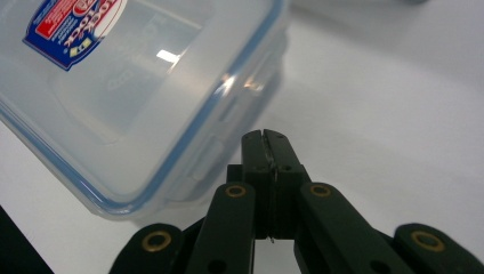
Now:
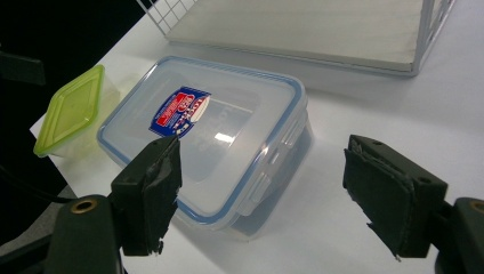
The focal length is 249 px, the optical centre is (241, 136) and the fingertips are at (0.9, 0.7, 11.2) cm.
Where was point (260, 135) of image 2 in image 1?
[212, 71]
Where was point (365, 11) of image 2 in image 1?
out of view
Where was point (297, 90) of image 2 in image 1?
[275, 1]
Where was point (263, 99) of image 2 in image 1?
[218, 9]
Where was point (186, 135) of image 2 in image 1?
[86, 59]
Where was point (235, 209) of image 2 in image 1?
[165, 193]
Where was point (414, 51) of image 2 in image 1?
out of view
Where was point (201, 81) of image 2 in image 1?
out of view
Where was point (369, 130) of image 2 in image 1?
[355, 73]
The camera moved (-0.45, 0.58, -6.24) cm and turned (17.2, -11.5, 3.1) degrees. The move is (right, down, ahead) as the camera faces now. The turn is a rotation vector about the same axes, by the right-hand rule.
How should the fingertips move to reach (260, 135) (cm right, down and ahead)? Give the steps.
Same point in image 1: (212, 71)
Lens distortion: small
Corrected for the turn = (212, 71) rotated by (-17.2, 11.5, -3.1) degrees = (261, 148)
Shift in y = 148 - 135 = 13 px
Pixels from centre = 148 - 136 = 12 px
Depth = (focal length * move down - pixels from centre * move ahead) / shift = (249 * 0.58 - 12 * (-6.24)) / 13 = (144.42 - (-74.88)) / 13 = 219.3 / 13 = 16.9 cm
Right of the camera = (x - centre x) * depth / focal length = (260 - 241) * 16.9 / 249 = 1.3 cm
Down from the camera = (y - centre y) * depth / focal length = (135 - 136) * 16.9 / 249 = -0.1 cm
Offset = (right, down, depth) - fingertips = (1.3, -0.1, 16.9) - (0.9, 0.7, 11.2) = (0.4, -0.8, 5.7) cm
If I closed now, would that point be between the fingertips? no
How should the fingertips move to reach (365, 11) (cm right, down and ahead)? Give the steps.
Same point in image 1: out of view, so can't triangulate
Estimated depth: about 26.4 cm
Right of the camera: about 13.3 cm
Down from the camera: about -13.4 cm
Offset = (right, down, depth) - fingertips = (13.3, -13.4, 26.4) - (0.9, 0.7, 11.2) = (12.4, -14.1, 15.2) cm
If I closed now, would that point be between the fingertips? no
